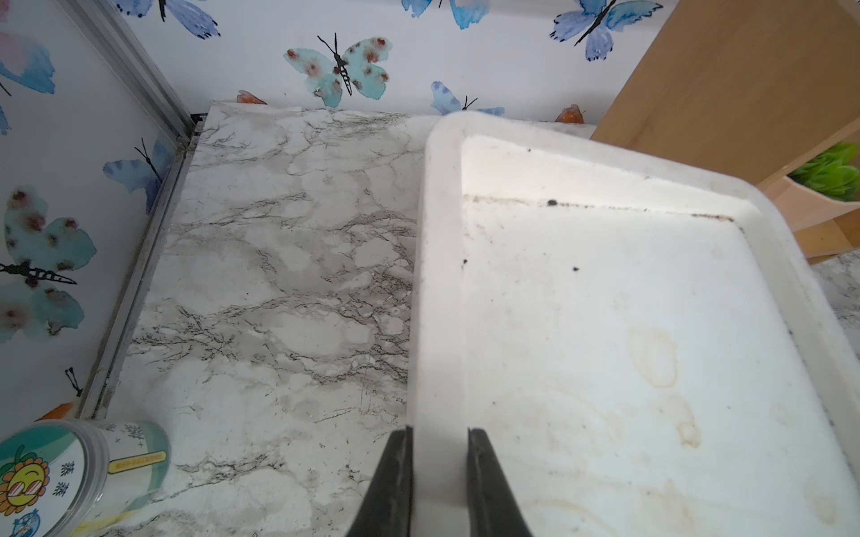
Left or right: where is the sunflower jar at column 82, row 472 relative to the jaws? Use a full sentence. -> To center on the sunflower jar at column 82, row 472, the arm must translate left.
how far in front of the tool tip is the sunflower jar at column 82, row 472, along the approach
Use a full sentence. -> The approach depth from the fingertips to the sunflower jar at column 82, row 472 is about 0.072 metres.
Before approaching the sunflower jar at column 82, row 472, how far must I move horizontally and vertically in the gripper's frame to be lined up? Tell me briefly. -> Go 0.257 metres to the left and 0.133 metres down.
